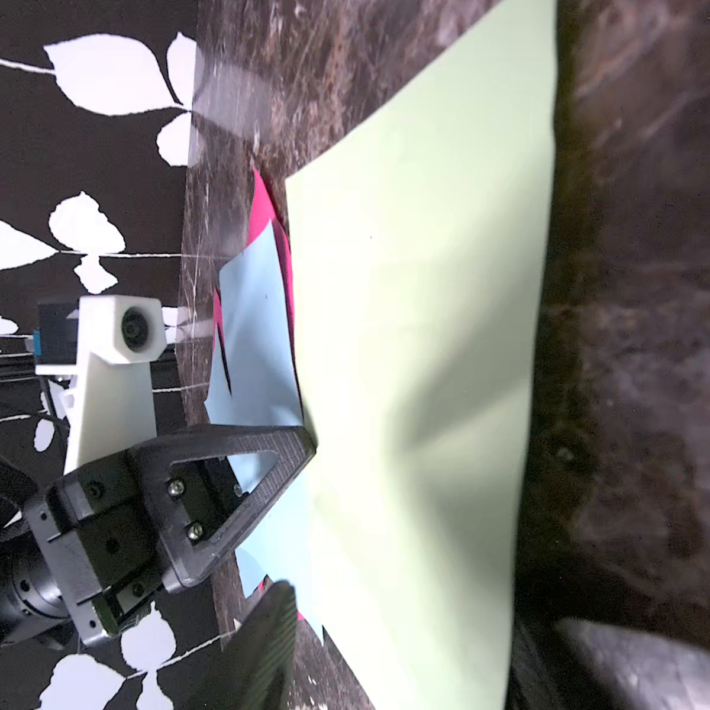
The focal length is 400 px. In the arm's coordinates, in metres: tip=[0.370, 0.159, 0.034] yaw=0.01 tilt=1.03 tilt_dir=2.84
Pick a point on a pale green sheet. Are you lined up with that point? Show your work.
Pale green sheet: pixel (419, 208)
Spot straight below the gripper: (465, 557)
Error right in the image ≈ -0.023 m
Error up in the image ≈ 0.085 m
Image right, in the arm's axes = (cos(yaw), sin(yaw)) = (cos(0.01), sin(0.01)) = (1.000, 0.010)
Image up, in the arm's axes = (-sin(yaw), cos(yaw)) = (-0.010, 1.000)
Move = error right · image right + error up · image up = -0.023 · (1.000, 0.010) + 0.085 · (-0.010, 1.000) = (-0.024, 0.085) m
Goal = tip + move = (0.370, 0.159) + (-0.024, 0.085) = (0.346, 0.244) m
Length of the move = √((-0.024)² + 0.085²) = 0.088 m
Lined up (within 0.02 m)? 0.088 ≥ 0.02, so no
